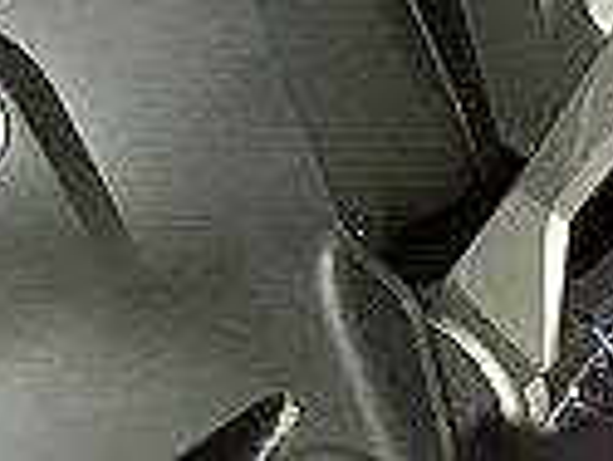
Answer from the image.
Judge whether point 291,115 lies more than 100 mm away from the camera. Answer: Yes.
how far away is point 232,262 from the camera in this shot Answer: Roughly 254 mm.
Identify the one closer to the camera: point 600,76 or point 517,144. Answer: Point 600,76.
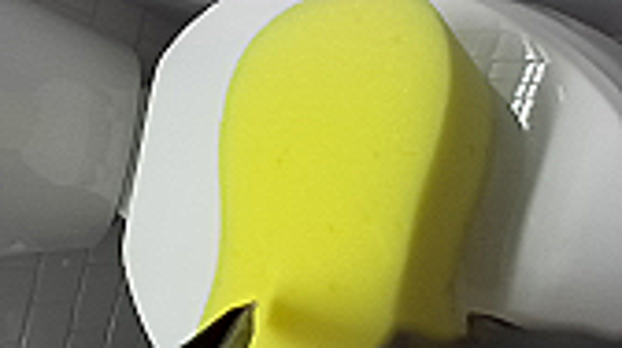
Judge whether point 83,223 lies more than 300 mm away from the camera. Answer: Yes.
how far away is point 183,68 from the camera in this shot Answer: Roughly 381 mm.
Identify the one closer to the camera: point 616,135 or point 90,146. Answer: Point 616,135.
